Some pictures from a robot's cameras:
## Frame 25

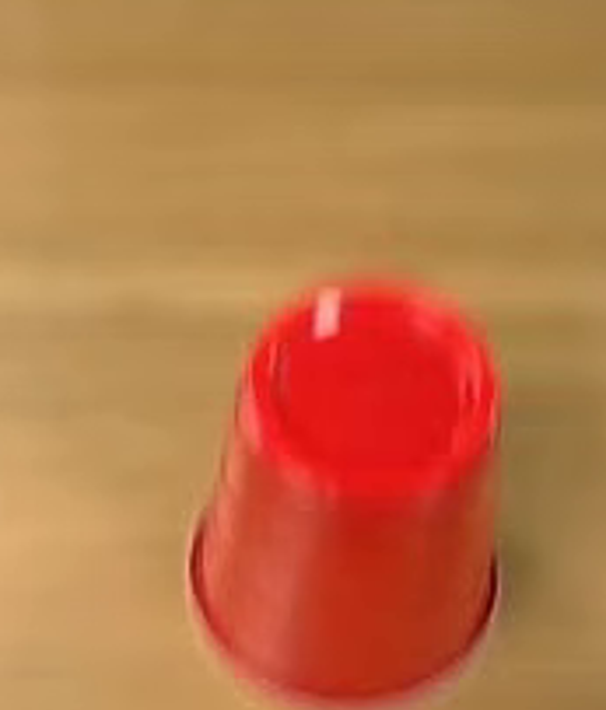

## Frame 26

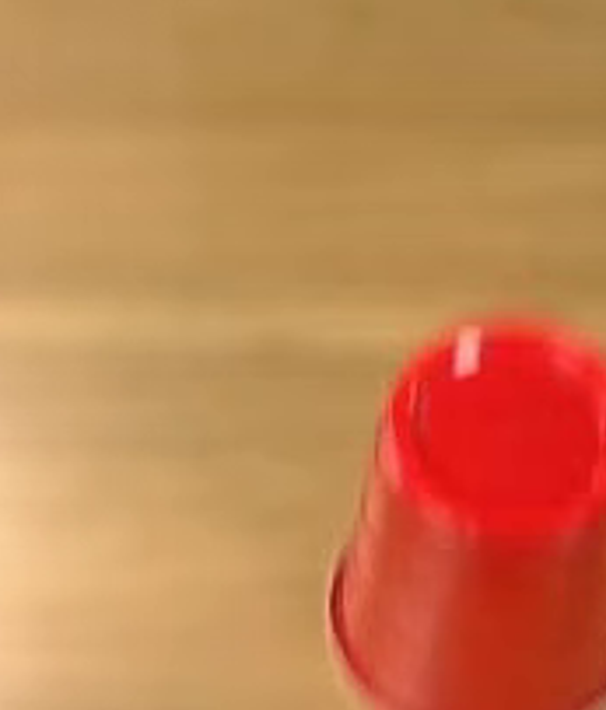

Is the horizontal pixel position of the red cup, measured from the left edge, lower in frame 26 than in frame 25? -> No
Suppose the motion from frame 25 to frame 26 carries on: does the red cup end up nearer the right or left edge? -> Right
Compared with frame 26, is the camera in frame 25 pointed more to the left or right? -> Right
